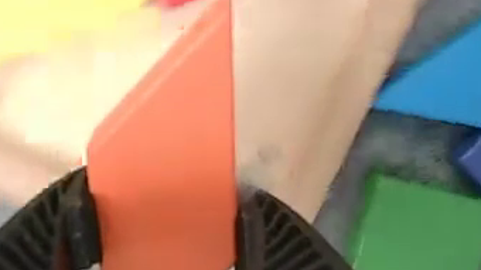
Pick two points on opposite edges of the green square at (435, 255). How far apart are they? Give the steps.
Real span ≈ 3.4 cm
Opposite edges: (356, 232), (480, 269)
Apparent span = √((480 - 356)² + (269 - 232)²) = 129 px
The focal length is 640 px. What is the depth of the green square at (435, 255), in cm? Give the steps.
Depth = focal length · real span / apparent span = 640 · 3.4 / 129 = 16.9 cm
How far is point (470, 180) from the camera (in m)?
0.175
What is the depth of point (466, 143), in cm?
17.2
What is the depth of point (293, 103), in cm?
16.7
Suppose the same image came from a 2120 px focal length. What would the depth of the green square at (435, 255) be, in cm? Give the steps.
Depth = focal length · real span / apparent span = 2120 · 3.4 / 129 = 55.9 cm
